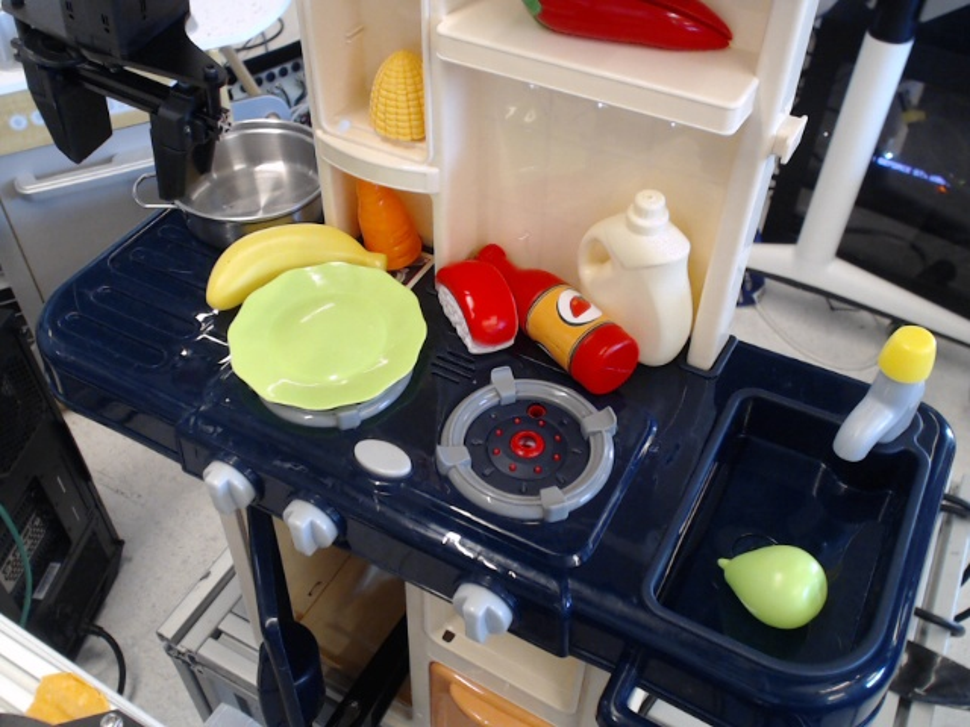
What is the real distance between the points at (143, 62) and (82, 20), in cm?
2.6
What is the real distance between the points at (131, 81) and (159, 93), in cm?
1.4
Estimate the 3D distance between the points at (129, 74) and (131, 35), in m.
0.029
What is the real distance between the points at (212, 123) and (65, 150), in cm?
8.5
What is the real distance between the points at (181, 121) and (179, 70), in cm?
2.0
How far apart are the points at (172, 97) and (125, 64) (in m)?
0.021
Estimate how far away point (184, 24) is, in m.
0.384
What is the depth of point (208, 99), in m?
0.372
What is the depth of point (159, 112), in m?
0.372
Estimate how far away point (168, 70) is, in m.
0.363
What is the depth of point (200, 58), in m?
0.371
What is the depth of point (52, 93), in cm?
38.9
